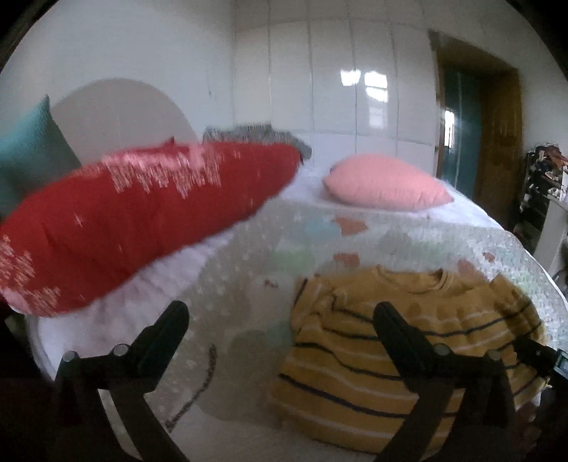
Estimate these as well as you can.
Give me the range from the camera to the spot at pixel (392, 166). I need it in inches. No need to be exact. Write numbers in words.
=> twenty-three inches
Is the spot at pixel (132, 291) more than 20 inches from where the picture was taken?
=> no
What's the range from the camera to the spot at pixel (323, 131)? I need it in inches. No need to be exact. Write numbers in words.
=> seventy-seven inches
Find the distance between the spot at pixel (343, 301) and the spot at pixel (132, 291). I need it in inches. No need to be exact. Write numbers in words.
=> fourteen inches
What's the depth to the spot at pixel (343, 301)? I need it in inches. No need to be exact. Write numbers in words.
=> ten inches
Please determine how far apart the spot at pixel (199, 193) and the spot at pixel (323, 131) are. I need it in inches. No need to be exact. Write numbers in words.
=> seventy-five inches
